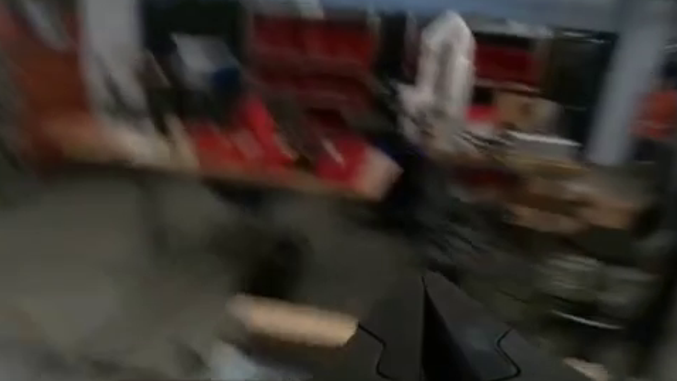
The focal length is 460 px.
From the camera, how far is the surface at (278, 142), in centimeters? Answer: Approximately 257.6 cm.
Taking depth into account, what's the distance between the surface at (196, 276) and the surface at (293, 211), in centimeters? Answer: Estimated: 130.2 cm.
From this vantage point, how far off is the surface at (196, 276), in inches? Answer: About 116.0 in from the camera.
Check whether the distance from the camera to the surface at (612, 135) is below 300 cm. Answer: no
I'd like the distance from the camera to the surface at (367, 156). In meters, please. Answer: Looks like 2.461 m.
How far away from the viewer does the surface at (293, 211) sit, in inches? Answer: Estimated at 161.2 in.
